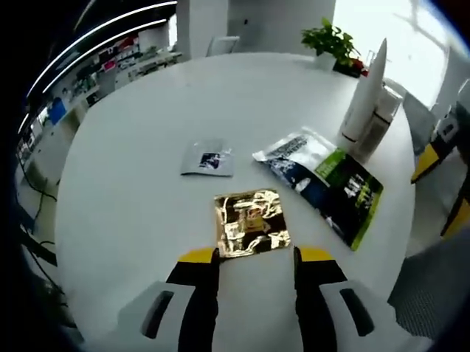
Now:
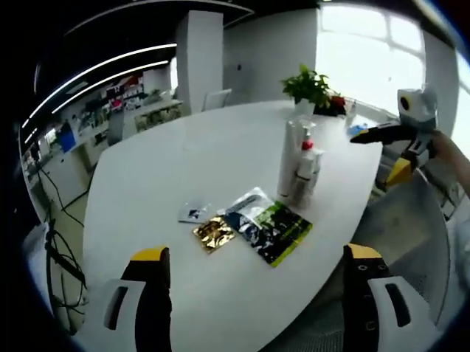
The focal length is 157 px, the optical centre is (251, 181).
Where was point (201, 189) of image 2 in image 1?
[218, 124]
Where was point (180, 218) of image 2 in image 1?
[186, 168]
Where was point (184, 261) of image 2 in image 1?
hidden
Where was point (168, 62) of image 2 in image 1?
[166, 20]
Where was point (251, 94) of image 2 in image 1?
[257, 49]
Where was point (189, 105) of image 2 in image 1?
[189, 57]
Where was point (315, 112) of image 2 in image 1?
[335, 69]
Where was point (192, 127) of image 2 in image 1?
[198, 67]
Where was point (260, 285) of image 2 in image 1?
hidden
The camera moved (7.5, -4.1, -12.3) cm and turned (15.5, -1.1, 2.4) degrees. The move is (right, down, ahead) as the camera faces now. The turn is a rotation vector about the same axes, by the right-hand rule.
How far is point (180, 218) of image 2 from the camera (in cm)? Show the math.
Match in image 1: (186, 168)
Lens distortion: too large to triangulate
Depth by eye ≈ 29.7 cm
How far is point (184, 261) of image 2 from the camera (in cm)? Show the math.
Match in image 1: hidden, so can't triangulate
Depth by eye ≈ 22.2 cm
